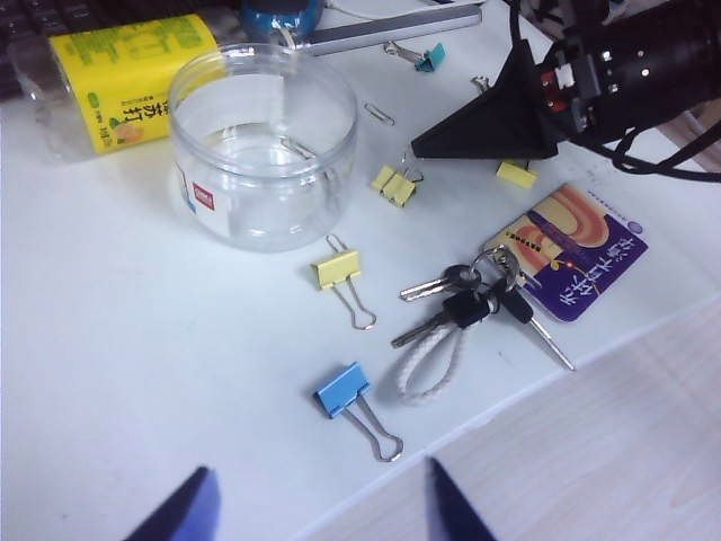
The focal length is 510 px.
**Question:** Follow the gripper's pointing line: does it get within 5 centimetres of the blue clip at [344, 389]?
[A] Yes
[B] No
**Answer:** B

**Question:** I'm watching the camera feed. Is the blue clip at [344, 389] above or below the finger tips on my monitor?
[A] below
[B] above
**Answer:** B

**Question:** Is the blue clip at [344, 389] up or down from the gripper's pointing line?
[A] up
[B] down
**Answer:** B

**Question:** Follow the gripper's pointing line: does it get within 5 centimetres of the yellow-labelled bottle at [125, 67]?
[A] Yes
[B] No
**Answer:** B

